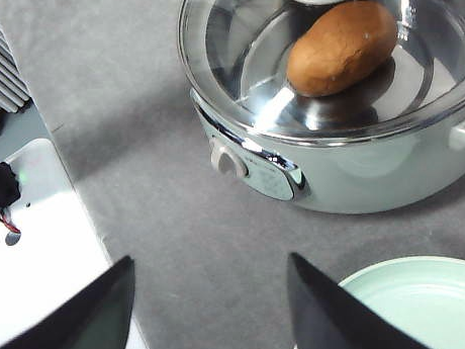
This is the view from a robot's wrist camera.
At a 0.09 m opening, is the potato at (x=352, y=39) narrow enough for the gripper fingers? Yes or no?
Yes.
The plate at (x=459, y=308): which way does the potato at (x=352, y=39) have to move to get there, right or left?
Right.
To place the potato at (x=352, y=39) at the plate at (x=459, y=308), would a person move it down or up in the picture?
Down.
